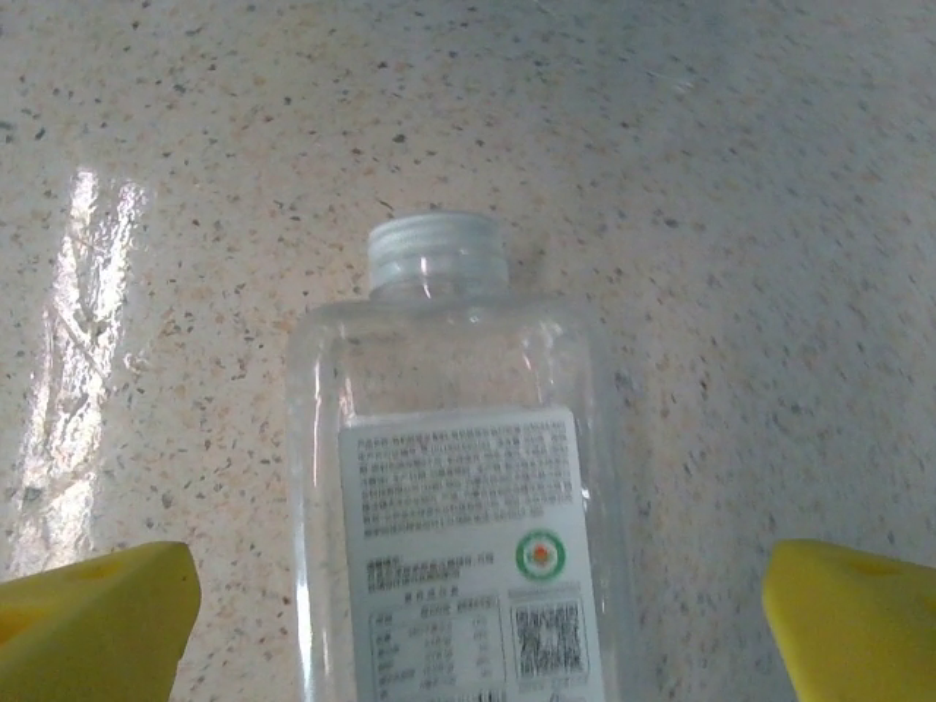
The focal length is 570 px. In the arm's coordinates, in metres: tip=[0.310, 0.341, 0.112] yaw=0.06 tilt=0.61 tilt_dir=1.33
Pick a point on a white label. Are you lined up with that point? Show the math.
White label: at (473, 600)
Spot straight below the gripper: (439, 522)
Error right in the picture ≈ 0.008 m
Error up in the picture ≈ -0.019 m
Picture right, in the arm's axes = (cos(yaw), sin(yaw)) = (cos(0.06), sin(0.06)) = (0.998, 0.060)
Picture up, in the arm's axes = (-sin(yaw), cos(yaw)) = (-0.060, 0.998)
Move = error right × picture right + error up × picture up = 0.008 × (0.998, 0.060) + (-0.019) × (-0.060, 0.998) = (0.009, -0.018) m
New position = tip + move = (0.310, 0.341) + (0.009, -0.018) = (0.319, 0.323) m
Length of the move = √(0.009² + (-0.018)²) = 0.02012 m
Lined up (within 0.02 m)? 0.02012 ≥ 0.02, so no
